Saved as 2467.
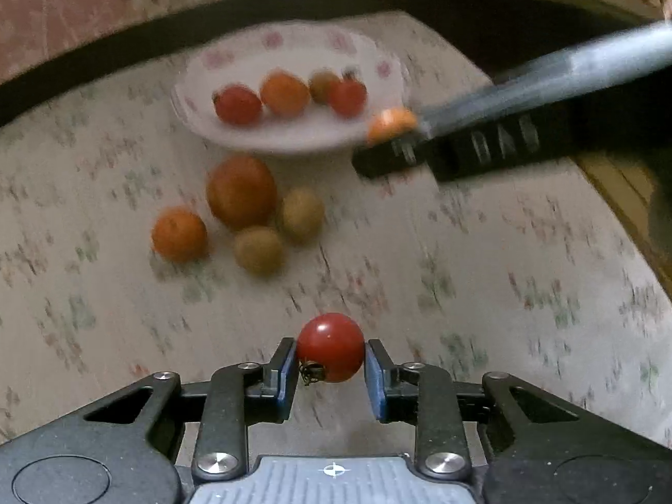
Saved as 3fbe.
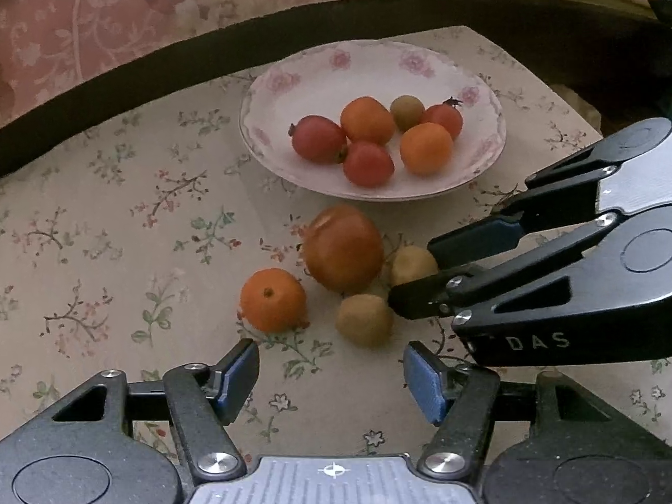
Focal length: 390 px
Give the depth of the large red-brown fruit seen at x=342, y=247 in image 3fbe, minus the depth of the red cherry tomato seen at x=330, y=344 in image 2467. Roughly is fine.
0.04 meters
